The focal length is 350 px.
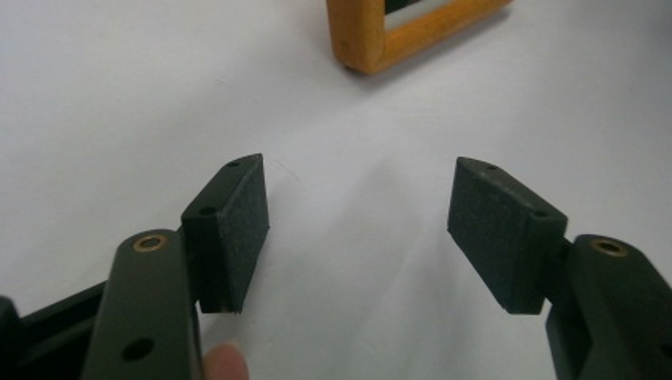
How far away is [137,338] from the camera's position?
0.05 m

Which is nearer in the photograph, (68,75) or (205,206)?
(205,206)

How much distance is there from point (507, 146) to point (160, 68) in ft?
0.48

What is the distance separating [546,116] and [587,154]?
0.082ft

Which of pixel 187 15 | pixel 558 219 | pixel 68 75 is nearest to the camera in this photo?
pixel 558 219

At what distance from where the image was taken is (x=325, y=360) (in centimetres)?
9.7

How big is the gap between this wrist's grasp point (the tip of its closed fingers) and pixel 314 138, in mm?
32

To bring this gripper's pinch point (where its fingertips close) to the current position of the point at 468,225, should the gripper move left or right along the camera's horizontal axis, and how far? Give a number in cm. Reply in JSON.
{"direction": "right", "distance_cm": 2.9}

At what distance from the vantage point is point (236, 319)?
9.8 cm

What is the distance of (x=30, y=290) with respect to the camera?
92 mm

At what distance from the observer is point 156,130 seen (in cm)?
12.1

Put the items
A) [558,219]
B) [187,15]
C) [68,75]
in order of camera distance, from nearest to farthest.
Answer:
[558,219], [68,75], [187,15]

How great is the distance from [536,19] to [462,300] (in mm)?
176

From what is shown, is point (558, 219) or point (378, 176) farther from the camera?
point (378, 176)

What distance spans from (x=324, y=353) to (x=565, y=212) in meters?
0.11

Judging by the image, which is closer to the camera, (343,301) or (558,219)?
(558,219)

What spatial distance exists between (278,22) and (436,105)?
8.2cm

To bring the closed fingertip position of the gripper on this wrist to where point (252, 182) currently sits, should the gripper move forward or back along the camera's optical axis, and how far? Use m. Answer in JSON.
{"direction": "back", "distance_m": 0.020}

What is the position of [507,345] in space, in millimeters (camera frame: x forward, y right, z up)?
(109, 55, -50)

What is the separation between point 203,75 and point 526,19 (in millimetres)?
180

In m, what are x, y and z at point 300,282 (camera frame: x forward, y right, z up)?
(0.106, -0.011, -0.028)

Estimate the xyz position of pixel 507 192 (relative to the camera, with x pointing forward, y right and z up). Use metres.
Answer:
(0.072, 0.036, 0.000)

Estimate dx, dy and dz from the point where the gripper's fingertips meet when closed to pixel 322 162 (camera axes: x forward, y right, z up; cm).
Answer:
(2.0, -1.0, 0.6)

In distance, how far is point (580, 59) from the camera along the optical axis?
18.8 cm

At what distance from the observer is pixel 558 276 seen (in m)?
0.07

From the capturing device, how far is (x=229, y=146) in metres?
0.12

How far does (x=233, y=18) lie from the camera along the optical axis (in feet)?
0.51
